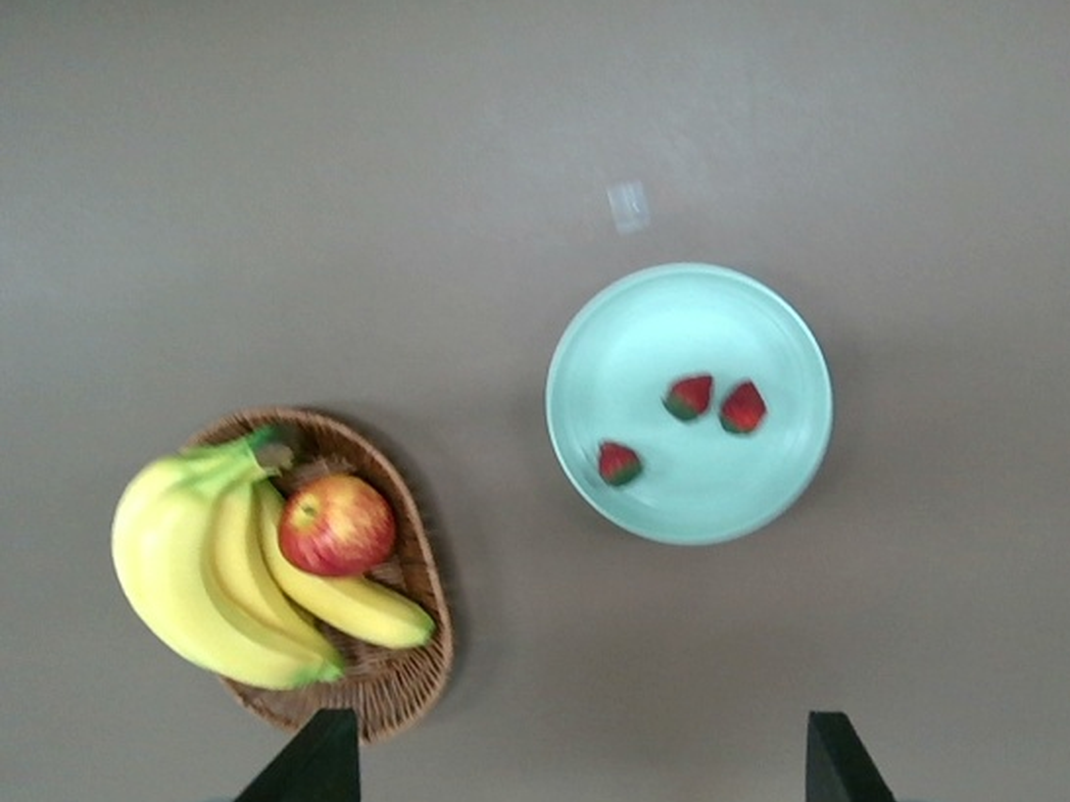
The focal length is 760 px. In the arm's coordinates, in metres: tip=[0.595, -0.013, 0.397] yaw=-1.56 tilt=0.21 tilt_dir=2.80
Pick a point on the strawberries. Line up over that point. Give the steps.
Strawberries: at (688, 397)
Where the gripper would land: (657, 371)
Gap right in the picture ≈ 0.022 m
Gap up in the picture ≈ -0.014 m
Picture right, in the arm's axes = (cos(yaw), sin(yaw)) = (cos(-1.56), sin(-1.56)) = (0.011, -1.000)
Picture up, in the arm's axes = (-sin(yaw), cos(yaw)) = (1.000, 0.011)
Move = gap right × picture right + gap up × picture up = 0.022 × (0.011, -1.000) + (-0.014) × (1.000, 0.011) = (-0.014, -0.022) m
Goal = tip + move = (0.595, -0.013) + (-0.014, -0.022) = (0.581, -0.035) m
Distance to move = √((-0.014)² + (-0.022)²) = 0.026 m
Lined up before moving (within 0.02 m)? 0.026 ≥ 0.02, so no
